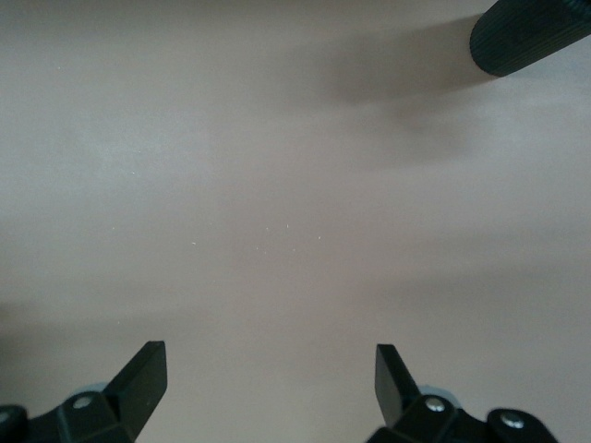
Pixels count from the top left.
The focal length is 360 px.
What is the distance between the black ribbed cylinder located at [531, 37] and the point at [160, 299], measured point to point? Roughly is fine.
24 inches
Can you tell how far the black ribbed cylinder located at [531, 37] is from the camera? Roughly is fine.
16 inches
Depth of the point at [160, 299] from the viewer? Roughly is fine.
23 inches
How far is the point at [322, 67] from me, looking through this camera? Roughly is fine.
21 inches
